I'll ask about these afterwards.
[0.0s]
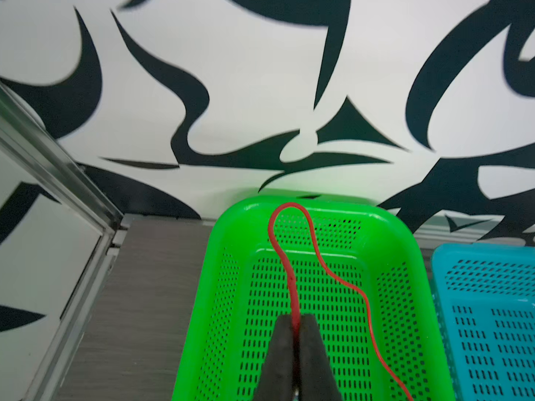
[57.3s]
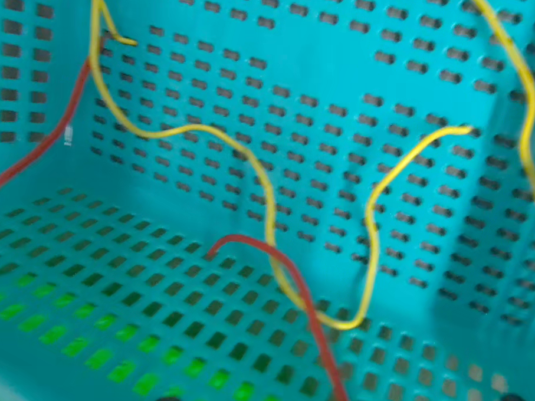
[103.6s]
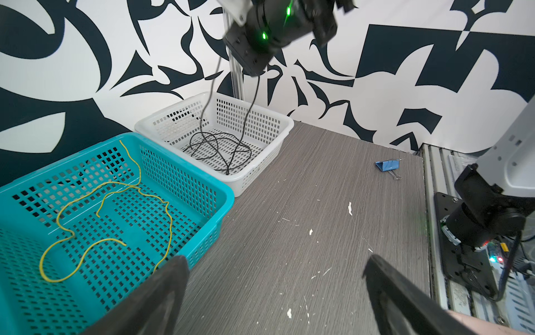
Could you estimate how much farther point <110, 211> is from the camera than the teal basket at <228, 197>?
8.4 centimeters
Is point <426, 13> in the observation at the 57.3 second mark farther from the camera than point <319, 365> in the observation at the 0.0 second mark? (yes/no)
Yes
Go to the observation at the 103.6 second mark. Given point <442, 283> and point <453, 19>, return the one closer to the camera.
Point <442, 283>
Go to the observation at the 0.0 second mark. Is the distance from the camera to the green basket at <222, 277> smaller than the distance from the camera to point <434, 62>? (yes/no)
No
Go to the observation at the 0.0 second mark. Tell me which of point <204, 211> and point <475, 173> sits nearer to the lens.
Point <475, 173>
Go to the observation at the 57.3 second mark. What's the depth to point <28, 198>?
23.1 centimeters
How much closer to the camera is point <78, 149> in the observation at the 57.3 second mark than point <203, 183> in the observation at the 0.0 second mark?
11.9 centimeters
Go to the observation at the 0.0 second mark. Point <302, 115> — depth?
25.3 centimeters
